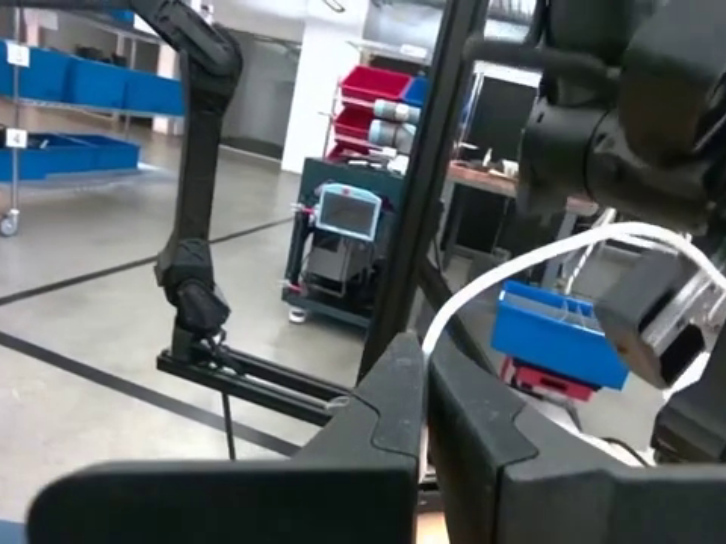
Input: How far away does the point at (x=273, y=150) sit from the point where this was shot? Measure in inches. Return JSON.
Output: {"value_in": 234.9}
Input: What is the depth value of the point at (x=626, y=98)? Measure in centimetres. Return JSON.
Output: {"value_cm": 18.4}
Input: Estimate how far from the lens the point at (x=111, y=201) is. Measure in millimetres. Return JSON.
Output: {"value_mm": 4185}
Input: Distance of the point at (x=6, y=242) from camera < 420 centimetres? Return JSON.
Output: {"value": true}
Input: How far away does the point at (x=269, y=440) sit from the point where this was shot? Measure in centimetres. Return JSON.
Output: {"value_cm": 167.4}
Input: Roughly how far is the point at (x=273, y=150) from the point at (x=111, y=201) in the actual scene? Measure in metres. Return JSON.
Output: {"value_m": 2.242}
